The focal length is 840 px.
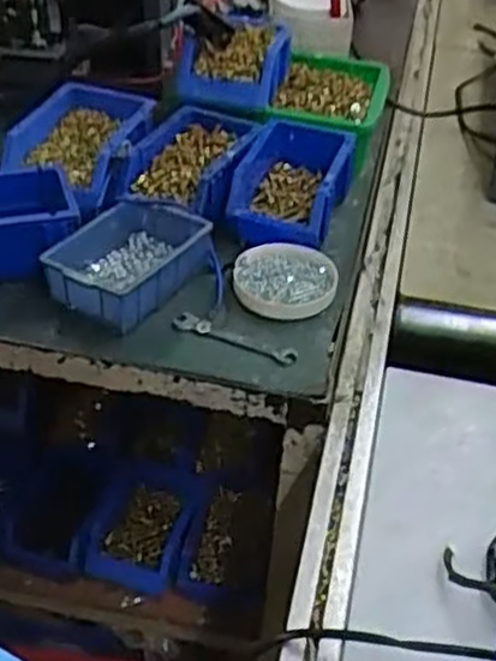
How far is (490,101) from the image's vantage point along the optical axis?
4.228 feet

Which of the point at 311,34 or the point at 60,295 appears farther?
the point at 311,34

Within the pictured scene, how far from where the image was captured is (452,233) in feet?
3.354

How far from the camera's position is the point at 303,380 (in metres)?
0.753

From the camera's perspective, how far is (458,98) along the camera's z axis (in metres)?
1.292

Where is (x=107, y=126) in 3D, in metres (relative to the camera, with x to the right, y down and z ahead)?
(-0.168, -0.243, 1.036)

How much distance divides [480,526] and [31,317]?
0.454 metres

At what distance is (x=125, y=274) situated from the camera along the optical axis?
88.8 cm

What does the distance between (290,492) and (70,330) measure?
0.857 ft

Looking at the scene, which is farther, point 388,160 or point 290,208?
point 388,160

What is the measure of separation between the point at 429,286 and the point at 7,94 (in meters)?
0.624

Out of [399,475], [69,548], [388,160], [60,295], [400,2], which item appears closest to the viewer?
[399,475]

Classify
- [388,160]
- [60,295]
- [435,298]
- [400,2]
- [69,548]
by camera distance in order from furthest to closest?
[400,2] > [388,160] > [69,548] > [435,298] > [60,295]

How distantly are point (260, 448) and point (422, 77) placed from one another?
65.9cm

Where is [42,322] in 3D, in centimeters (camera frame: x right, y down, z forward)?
(-19.6, -0.7, 81.4)

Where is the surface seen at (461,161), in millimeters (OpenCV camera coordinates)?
(286, -226, 1139)

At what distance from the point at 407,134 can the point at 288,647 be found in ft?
2.680

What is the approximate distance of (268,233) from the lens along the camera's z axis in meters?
0.905

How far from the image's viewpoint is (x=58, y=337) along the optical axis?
2.642 feet

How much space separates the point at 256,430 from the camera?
46.11 inches

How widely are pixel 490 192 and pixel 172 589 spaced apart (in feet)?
2.079

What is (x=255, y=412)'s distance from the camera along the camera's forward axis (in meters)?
0.761

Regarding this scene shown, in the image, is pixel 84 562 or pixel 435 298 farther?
pixel 84 562
